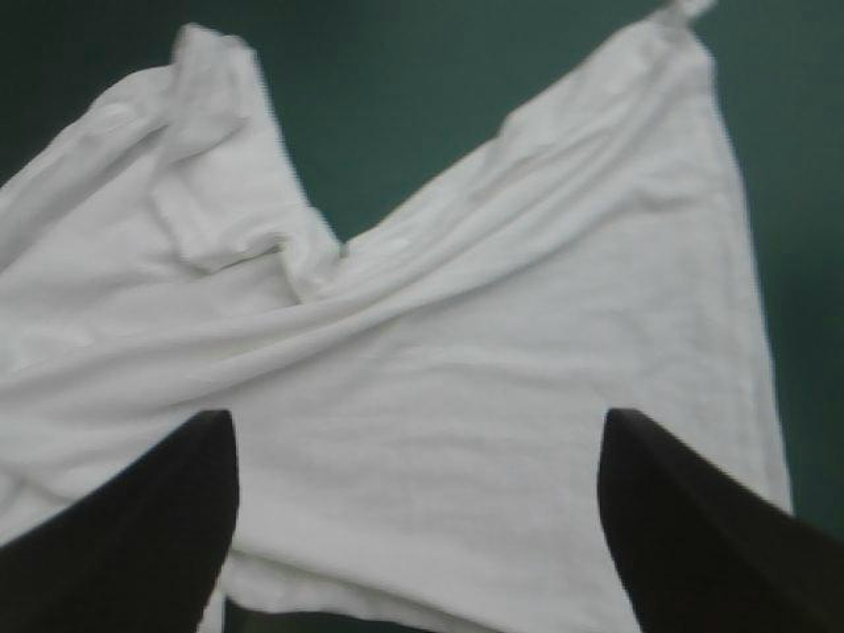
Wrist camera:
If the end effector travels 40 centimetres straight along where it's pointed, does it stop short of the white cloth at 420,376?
no
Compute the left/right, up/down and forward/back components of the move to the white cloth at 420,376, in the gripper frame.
right 0.2 centimetres, down 10.8 centimetres and forward 22.5 centimetres
